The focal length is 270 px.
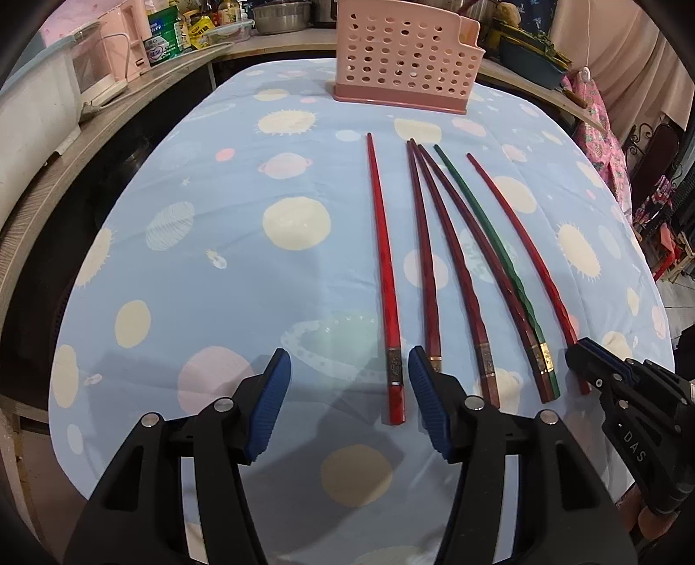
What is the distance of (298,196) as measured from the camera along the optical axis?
18.6 cm

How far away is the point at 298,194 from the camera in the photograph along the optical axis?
188mm

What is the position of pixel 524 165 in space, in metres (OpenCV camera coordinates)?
(0.207, -0.136, 0.241)

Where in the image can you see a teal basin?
(532,56)

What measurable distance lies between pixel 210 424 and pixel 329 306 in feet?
0.308

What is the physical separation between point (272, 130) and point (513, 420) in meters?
0.288

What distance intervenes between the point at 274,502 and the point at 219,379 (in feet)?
0.237

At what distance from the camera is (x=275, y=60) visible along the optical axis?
0.437m

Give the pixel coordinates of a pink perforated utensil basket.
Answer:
[404, 52]

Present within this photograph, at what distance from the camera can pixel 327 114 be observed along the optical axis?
0.826 feet

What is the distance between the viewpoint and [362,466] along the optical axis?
4.27 inches

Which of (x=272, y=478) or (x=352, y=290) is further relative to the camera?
(x=352, y=290)

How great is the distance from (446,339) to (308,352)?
7.7 centimetres

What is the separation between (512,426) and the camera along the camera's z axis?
0.206 ft

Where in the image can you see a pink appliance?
(104, 60)

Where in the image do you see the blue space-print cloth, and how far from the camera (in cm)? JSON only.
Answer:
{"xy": [217, 243], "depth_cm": 16.4}

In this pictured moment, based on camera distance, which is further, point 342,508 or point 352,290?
point 352,290

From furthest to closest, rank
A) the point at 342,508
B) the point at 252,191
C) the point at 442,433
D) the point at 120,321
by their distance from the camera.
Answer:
the point at 252,191 → the point at 120,321 → the point at 342,508 → the point at 442,433

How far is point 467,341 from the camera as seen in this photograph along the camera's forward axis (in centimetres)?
14.2

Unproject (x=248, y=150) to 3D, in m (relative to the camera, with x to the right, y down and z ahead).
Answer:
(-0.093, -0.122, 0.214)

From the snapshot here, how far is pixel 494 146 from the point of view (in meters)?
0.251
